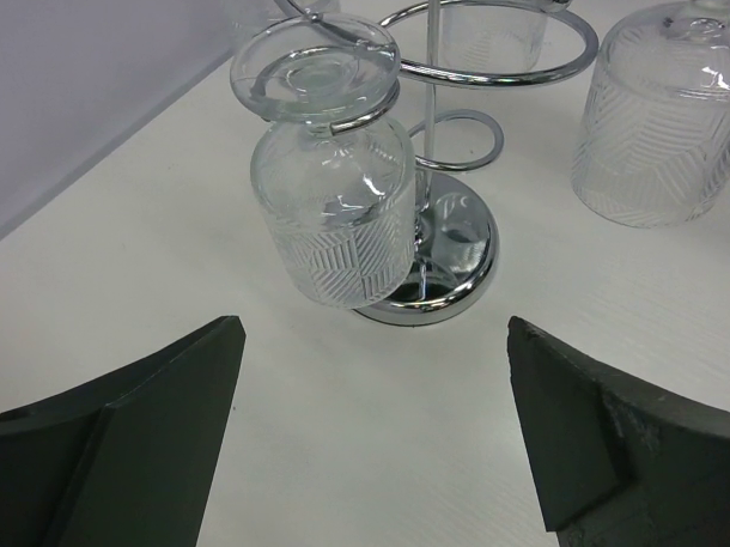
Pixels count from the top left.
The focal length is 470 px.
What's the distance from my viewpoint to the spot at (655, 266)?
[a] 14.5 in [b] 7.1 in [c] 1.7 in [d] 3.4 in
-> a
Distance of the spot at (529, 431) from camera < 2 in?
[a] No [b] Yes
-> a
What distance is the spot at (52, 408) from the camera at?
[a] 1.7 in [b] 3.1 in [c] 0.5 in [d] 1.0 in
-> b
